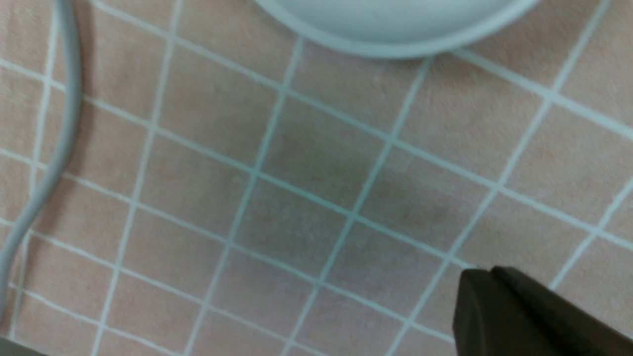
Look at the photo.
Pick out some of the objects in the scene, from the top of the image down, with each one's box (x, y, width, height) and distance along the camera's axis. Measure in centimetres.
1. gray cable: [0, 0, 82, 320]; 18.2 cm
2. white plate: [255, 0, 284, 58]; 14.4 cm

